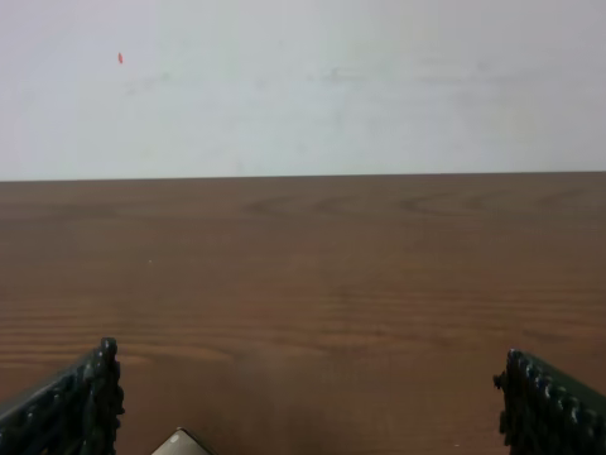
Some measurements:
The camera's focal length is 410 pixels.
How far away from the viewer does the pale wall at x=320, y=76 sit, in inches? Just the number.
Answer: 22.3
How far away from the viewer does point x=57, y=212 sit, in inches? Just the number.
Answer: 20.7
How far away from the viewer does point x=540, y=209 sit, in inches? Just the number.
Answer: 21.3
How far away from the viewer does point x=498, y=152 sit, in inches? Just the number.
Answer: 25.1
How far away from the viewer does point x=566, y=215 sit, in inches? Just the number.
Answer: 20.6
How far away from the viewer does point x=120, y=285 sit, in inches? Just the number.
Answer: 15.8
